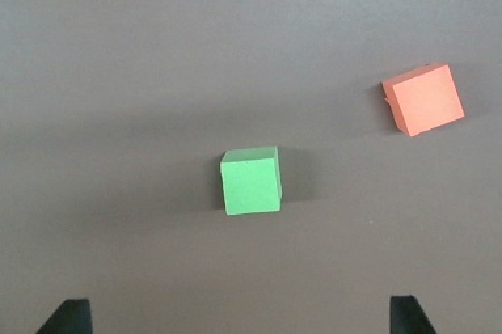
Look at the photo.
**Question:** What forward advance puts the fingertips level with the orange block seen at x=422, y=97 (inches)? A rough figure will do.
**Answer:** 15 in

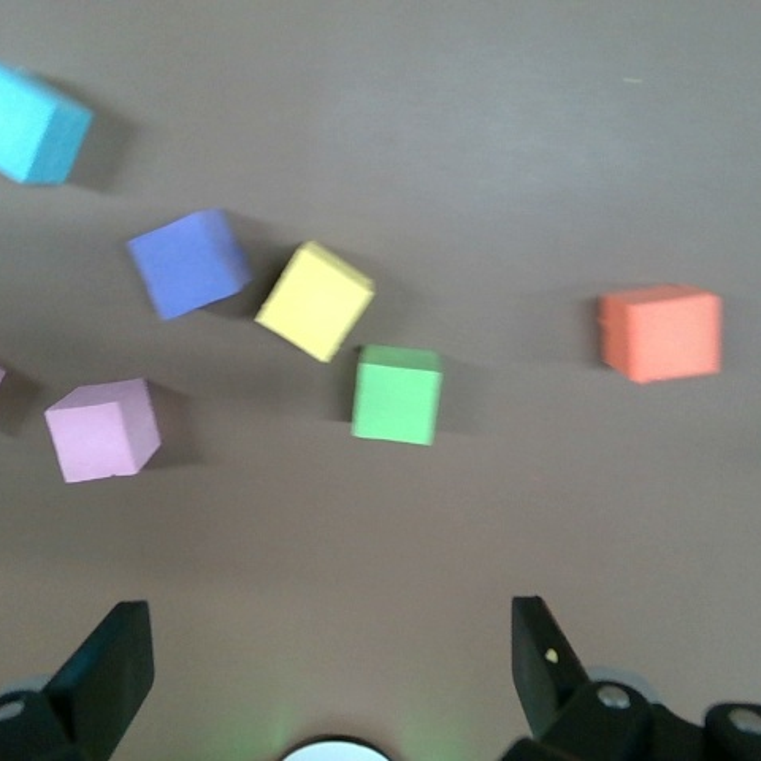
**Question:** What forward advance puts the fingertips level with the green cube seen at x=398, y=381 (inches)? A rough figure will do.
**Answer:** 12 in

